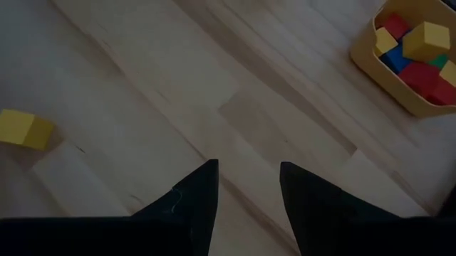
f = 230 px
Which side of the image centre has room free of the yellow block at [426, 43], right or left? -> Left
Ignoring the half of the frame that the red block at [418, 75] is missing from, which half remains to look at, right or left? -> Right
